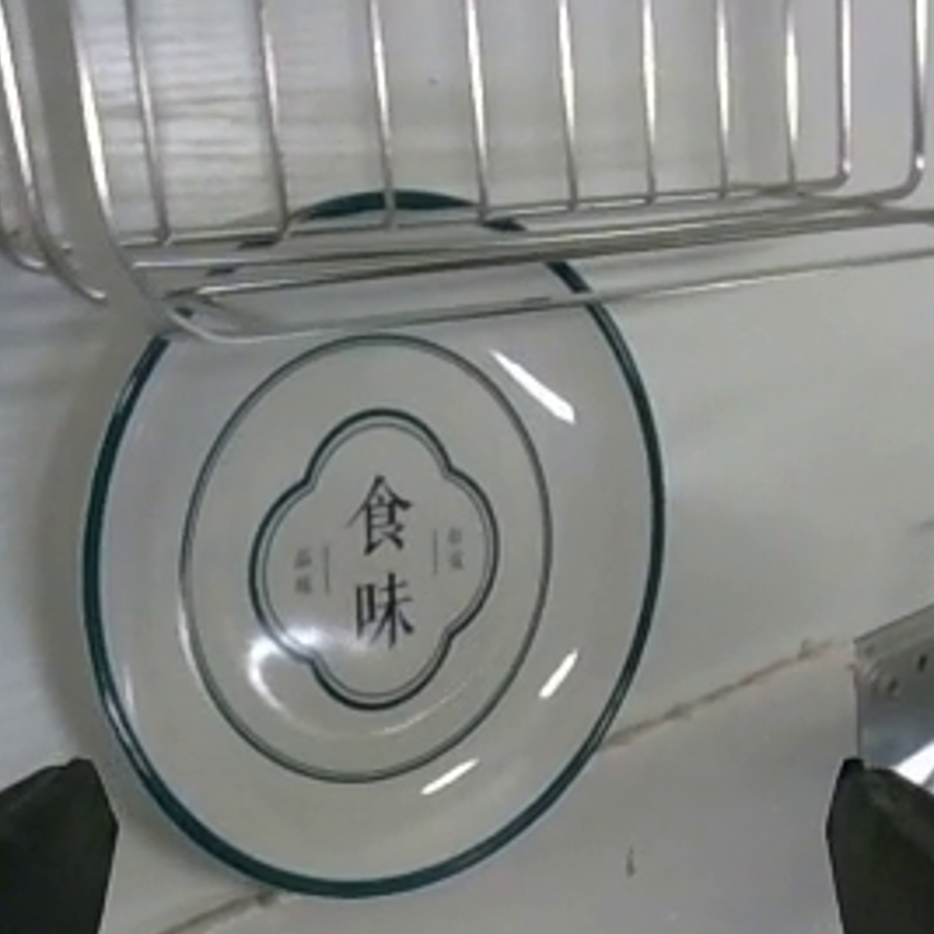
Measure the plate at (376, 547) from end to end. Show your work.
Actual span: about 14.5 cm
Endpoints: (356, 338), (403, 885)
Span in pixels = sqrt((403 - 356)^2 + (885 - 338)^2) = 549 px
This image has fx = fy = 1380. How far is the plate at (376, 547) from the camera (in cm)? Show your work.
Depth = focal length * actual span / span in pixels = 1380 * 14.5 / 549 = 36.4 cm
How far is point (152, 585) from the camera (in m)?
0.315
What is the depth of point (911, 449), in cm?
51.6
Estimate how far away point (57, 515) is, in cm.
30.3
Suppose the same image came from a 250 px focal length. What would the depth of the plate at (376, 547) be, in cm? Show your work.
Depth = focal length * actual span / span in pixels = 250 * 14.5 / 549 = 6.6 cm
